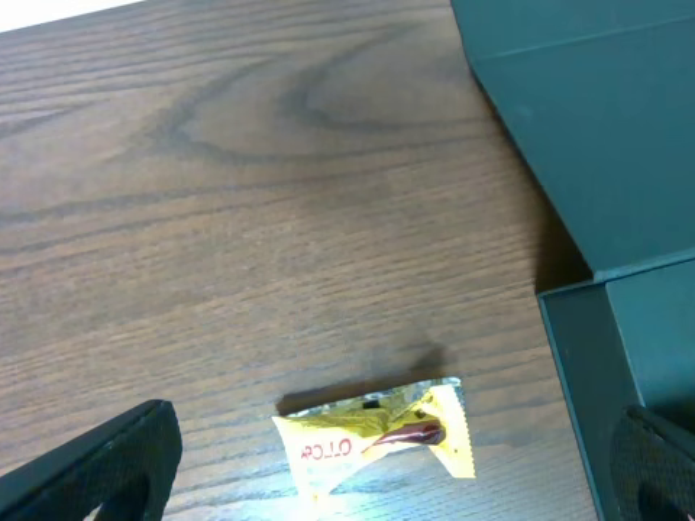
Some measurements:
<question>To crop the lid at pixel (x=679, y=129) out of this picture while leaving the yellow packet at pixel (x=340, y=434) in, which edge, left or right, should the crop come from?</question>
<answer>right</answer>
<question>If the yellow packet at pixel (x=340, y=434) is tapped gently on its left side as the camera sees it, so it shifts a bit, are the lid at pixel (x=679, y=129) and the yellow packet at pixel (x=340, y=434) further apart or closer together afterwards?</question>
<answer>closer together</answer>
